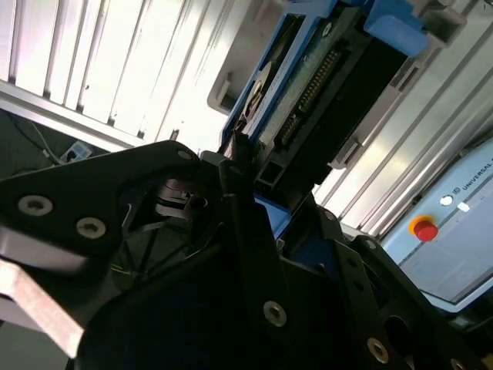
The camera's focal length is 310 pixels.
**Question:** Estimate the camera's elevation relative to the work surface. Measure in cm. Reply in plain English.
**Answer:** The lens's height over the work surface is 38.6 cm.

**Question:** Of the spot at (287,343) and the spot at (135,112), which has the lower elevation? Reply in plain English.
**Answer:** The one that's lower is the spot at (135,112).

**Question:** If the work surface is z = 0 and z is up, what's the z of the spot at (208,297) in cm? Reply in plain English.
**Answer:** The spot at (208,297) is 33.8 cm above the work surface.

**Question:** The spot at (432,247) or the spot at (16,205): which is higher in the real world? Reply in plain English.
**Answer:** Of the spot at (432,247) and the spot at (16,205), the spot at (16,205) is higher.

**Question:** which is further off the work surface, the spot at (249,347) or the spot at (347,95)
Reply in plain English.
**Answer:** Of the spot at (249,347) and the spot at (347,95), the spot at (249,347) is higher.

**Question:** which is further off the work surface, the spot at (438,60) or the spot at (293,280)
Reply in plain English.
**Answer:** The one that's higher is the spot at (293,280).

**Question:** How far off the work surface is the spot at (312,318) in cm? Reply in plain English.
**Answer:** The spot at (312,318) is 33.7 cm above the work surface.

